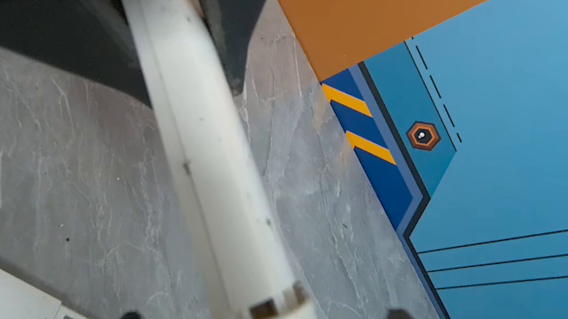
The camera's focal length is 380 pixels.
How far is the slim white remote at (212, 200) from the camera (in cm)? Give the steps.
True size ≈ 1.6 cm
Edge pixels: (182, 209), (263, 186)
Apparent size = √((263 − 182)² + (209 − 186)²) = 84 px
Distance from the camera = focal length × true size / apparent size = 380 × 1.6 / 84 = 7.2 cm
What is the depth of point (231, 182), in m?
0.073
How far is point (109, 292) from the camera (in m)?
0.271
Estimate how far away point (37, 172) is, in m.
0.260
